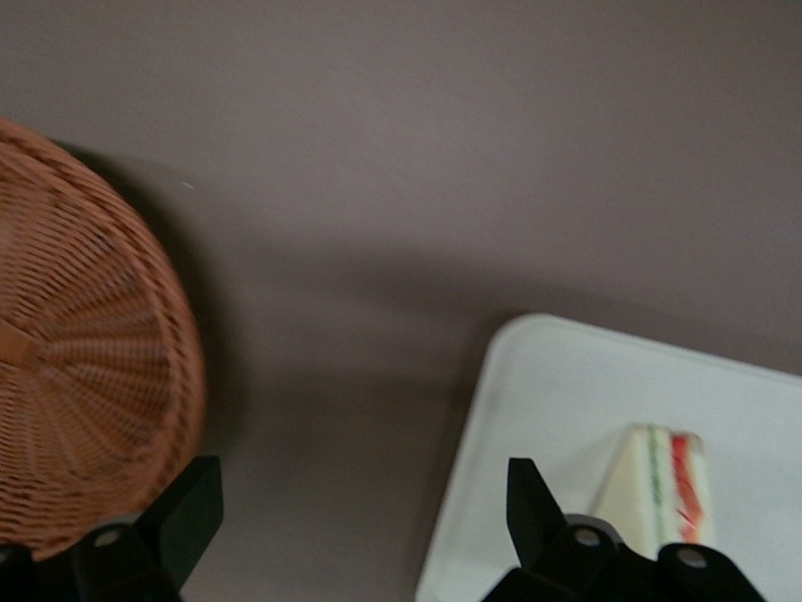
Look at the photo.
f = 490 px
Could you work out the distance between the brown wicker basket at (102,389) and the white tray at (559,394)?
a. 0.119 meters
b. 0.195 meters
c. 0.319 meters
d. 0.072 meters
c.
